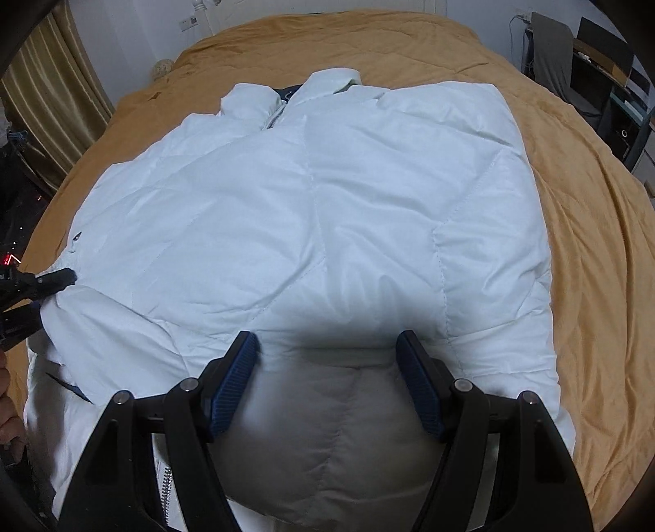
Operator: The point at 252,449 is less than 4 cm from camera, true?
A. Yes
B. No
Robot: B
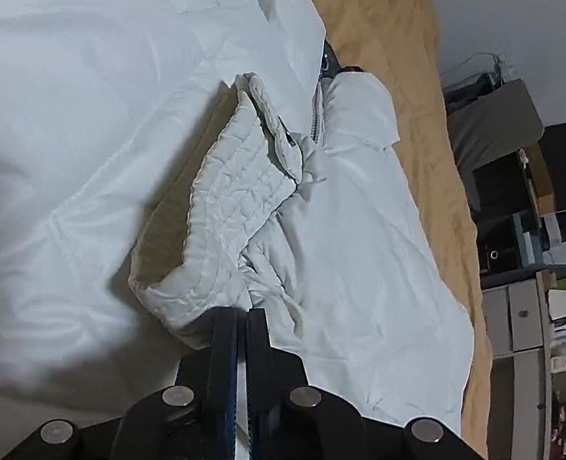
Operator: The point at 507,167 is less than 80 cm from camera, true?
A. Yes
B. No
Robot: B
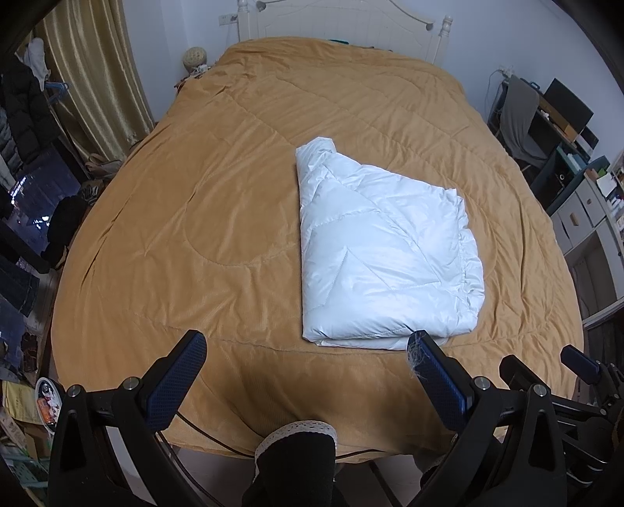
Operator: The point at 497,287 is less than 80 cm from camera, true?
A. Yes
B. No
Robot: A
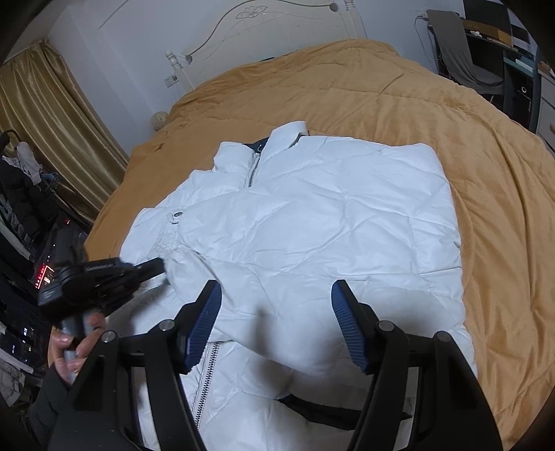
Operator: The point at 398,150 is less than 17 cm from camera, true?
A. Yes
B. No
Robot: B
